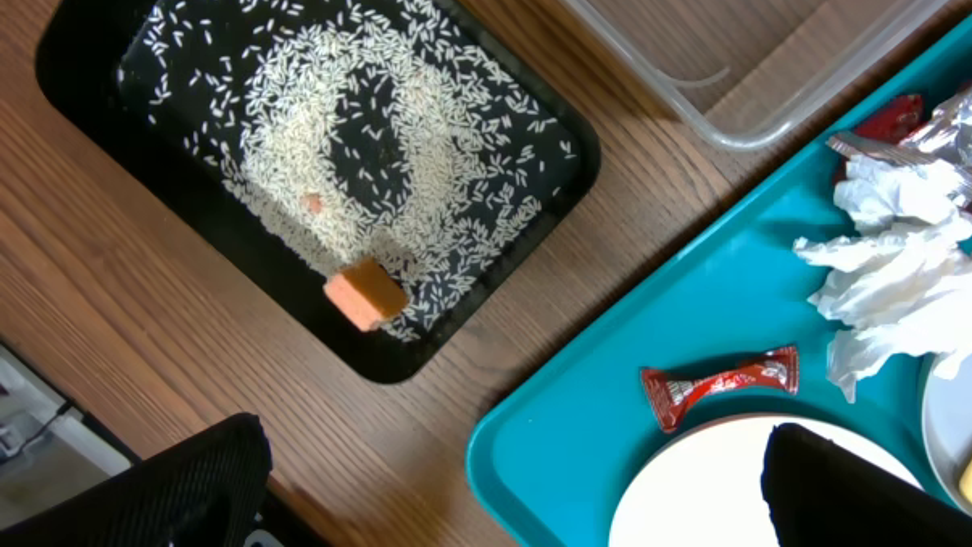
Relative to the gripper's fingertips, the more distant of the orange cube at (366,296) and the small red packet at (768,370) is the small red packet.
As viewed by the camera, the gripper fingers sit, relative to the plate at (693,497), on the left.
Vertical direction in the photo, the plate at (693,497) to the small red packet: up.
